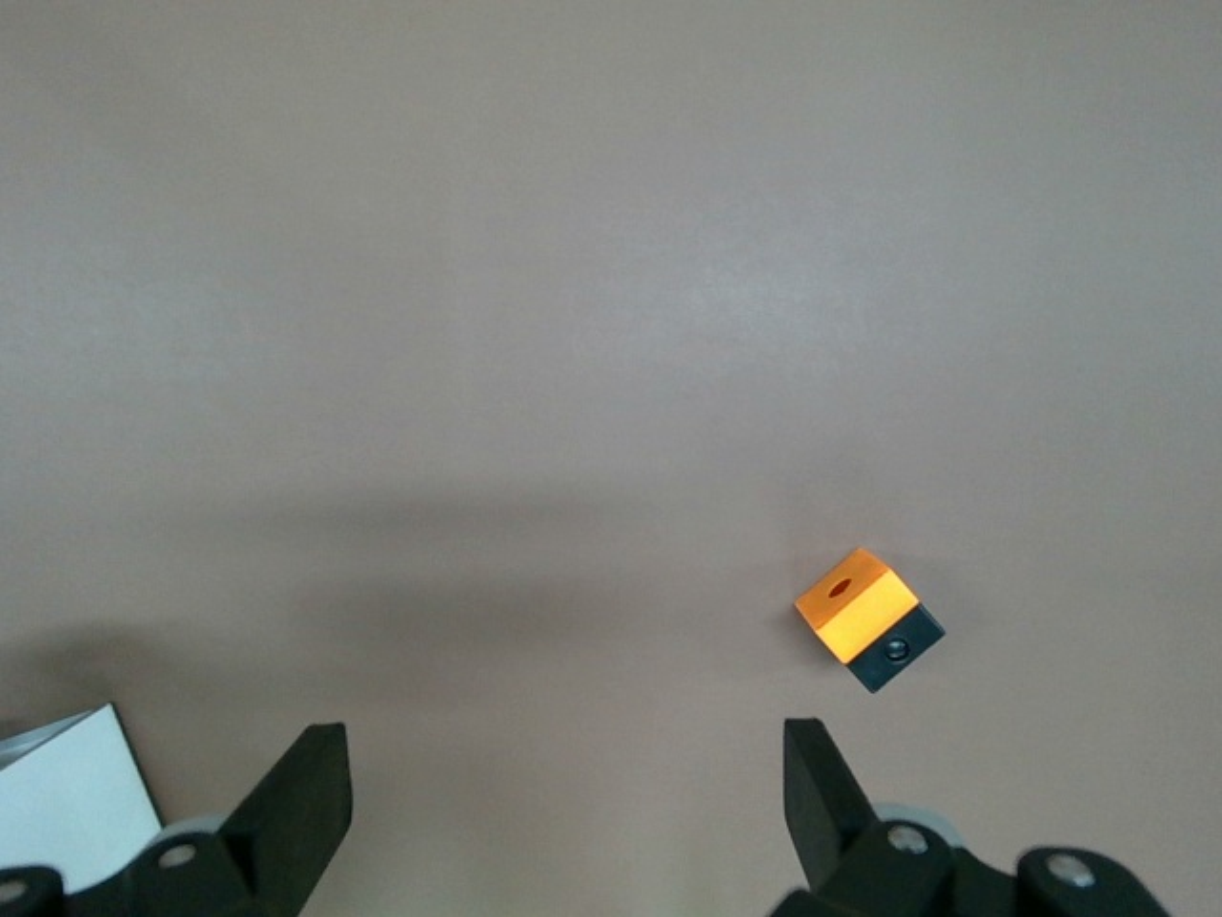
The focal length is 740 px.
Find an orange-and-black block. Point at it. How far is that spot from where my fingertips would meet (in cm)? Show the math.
Where the fingertips would meet: pixel (566, 730), depth ≈ 16.4 cm
Orange-and-black block: pixel (863, 612), depth ≈ 53.6 cm
Ahead = object depth − fingertip depth = 53.6 − 16.4 = 37.2 cm
Right of the fingertips ≈ 19.2 cm
Down from the fingertips ≈ 5.0 cm
Straight-line distance = √(ahead² + right² + down²) = √(37.2² + 19.2² + 5.0²) = 42.2 cm
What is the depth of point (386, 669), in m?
0.626
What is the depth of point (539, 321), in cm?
58.9
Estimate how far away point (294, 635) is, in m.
0.623
